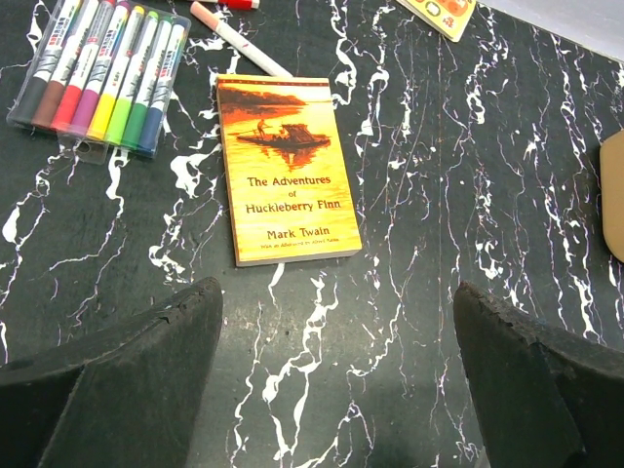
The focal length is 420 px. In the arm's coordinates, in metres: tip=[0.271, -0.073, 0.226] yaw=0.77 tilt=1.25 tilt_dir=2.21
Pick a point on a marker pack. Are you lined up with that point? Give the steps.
Marker pack: pixel (98, 68)
Where the gripper would land if lowered straight down: (243, 345)
Offset right in the image ≈ -0.139 m
Offset up in the image ≈ 0.216 m
Image right, in the arm's axes = (cos(yaw), sin(yaw)) = (cos(0.77), sin(0.77)) = (0.718, 0.696)
Image up, in the arm's axes = (-sin(yaw), cos(yaw)) = (-0.696, 0.718)
Move = offset right × image right + offset up × image up = -0.139 × (0.718, 0.696) + 0.216 × (-0.696, 0.718) = (-0.250, 0.058) m
Goal = tip + move = (0.271, -0.073) + (-0.250, 0.058) = (0.021, -0.015) m
Length of the move = √((-0.250)² + 0.058²) = 0.257 m
Lined up (within 0.02 m)? 0.257 ≥ 0.02, so no
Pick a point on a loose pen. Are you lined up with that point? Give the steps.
Loose pen: pixel (248, 50)
Where the gripper would land if lowered straight down: (243, 345)
Offset right in the image ≈ -0.021 m
Offset up in the image ≈ 0.277 m
Image right, in the arm's axes = (cos(yaw), sin(yaw)) = (cos(0.77), sin(0.77)) = (0.718, 0.696)
Image up, in the arm's axes = (-sin(yaw), cos(yaw)) = (-0.696, 0.718)
Move = offset right × image right + offset up × image up = -0.021 × (0.718, 0.696) + 0.277 × (-0.696, 0.718) = (-0.208, 0.184) m
Goal = tip + move = (0.271, -0.073) + (-0.208, 0.184) = (0.063, 0.111) m
Length of the move = √((-0.208)² + 0.184²) = 0.278 m
Lined up (within 0.02 m)? 0.278 ≥ 0.02, so no
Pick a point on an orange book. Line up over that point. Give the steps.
Orange book: pixel (287, 166)
Where the gripper would land if lowered straight down: (243, 345)
Offset right in the image ≈ 0.023 m
Offset up in the image ≈ 0.153 m
Image right, in the arm's axes = (cos(yaw), sin(yaw)) = (cos(0.77), sin(0.77)) = (0.718, 0.696)
Image up, in the arm's axes = (-sin(yaw), cos(yaw)) = (-0.696, 0.718)
Move = offset right × image right + offset up × image up = 0.023 × (0.718, 0.696) + 0.153 × (-0.696, 0.718) = (-0.090, 0.126) m
Goal = tip + move = (0.271, -0.073) + (-0.090, 0.126) = (0.181, 0.053) m
Length of the move = √((-0.090)² + 0.126²) = 0.155 m
Lined up to begin with (within 0.02 m)? 0.155 ≥ 0.02, so no
